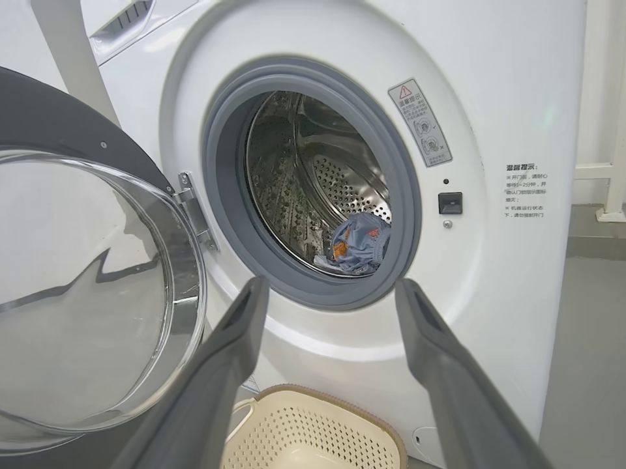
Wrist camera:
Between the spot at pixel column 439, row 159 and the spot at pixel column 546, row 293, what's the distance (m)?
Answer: 0.148 meters
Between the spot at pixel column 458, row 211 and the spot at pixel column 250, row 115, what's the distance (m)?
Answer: 0.289 meters
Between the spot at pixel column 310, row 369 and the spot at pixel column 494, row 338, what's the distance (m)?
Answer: 0.287 meters
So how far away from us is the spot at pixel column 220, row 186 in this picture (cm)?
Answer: 46.3 centimeters
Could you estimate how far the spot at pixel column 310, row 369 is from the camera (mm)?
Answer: 501 millimeters
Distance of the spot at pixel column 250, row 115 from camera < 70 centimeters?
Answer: Yes
